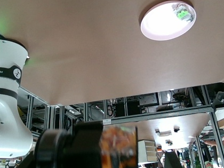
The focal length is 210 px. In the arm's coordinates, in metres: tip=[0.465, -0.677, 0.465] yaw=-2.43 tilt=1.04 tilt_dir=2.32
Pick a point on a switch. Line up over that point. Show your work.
Switch: pixel (117, 159)
Where the gripper would land: (103, 162)
Offset right in the picture ≈ 0.011 m
Offset up in the picture ≈ 0.024 m
Picture right, in the arm's axes = (cos(yaw), sin(yaw)) = (cos(-2.43), sin(-2.43)) = (-0.757, -0.653)
Picture up, in the arm's axes = (-sin(yaw), cos(yaw)) = (0.653, -0.757)
Move = offset right * picture right + offset up * picture up = 0.011 * (-0.757, -0.653) + 0.024 * (0.653, -0.757) = (0.007, -0.025) m
New position = tip + move = (0.465, -0.677) + (0.007, -0.025) = (0.472, -0.702) m
Distance to move = sqrt(0.007^2 + (-0.025)^2) = 0.026 m
Lined up to begin with (within 0.02 m)? 0.026 >= 0.02, so no
